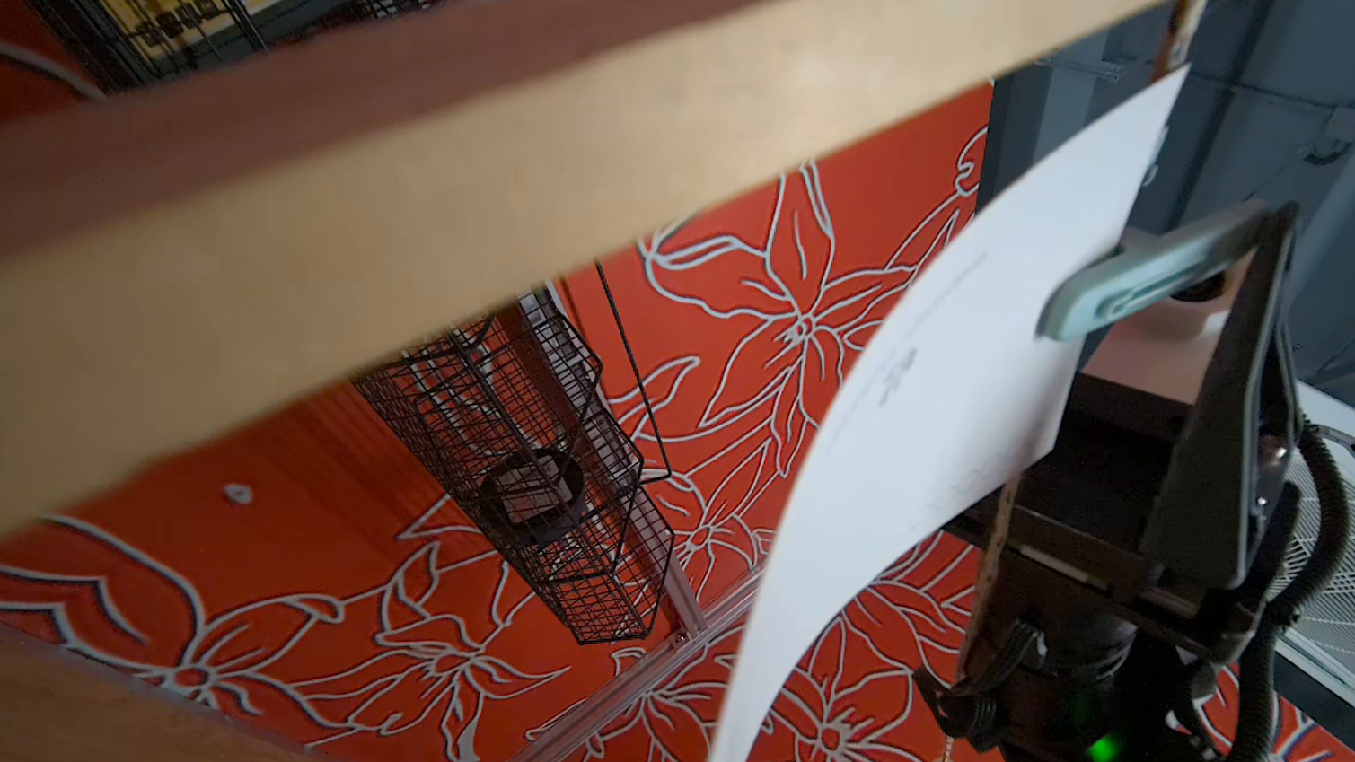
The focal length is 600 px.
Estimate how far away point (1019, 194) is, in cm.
9.0
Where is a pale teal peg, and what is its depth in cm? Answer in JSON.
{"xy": [1135, 284], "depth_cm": 11.8}
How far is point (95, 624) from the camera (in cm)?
42.9
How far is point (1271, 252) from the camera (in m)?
0.128
